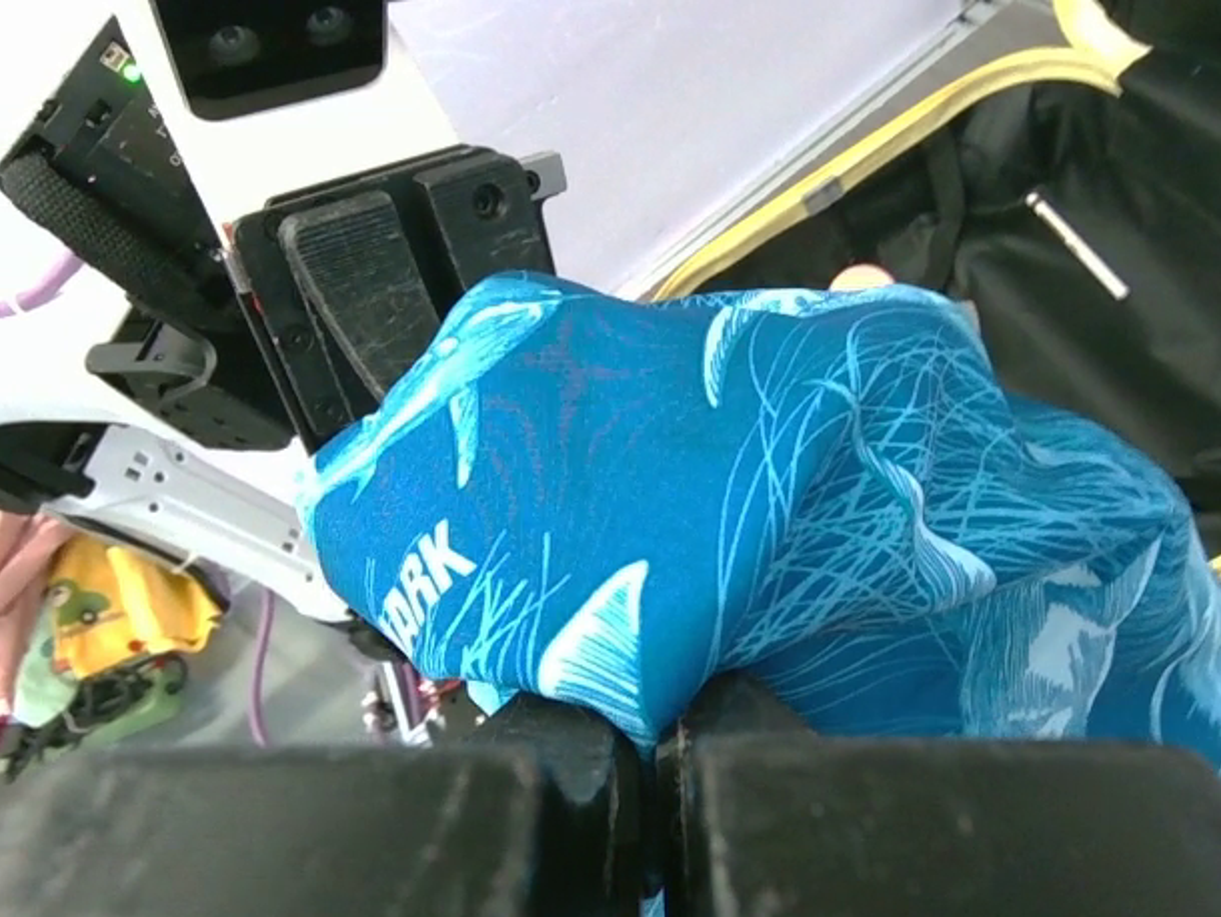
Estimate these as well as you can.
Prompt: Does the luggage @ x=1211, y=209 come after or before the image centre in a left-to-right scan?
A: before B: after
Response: B

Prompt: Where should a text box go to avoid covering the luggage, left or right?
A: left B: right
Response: A

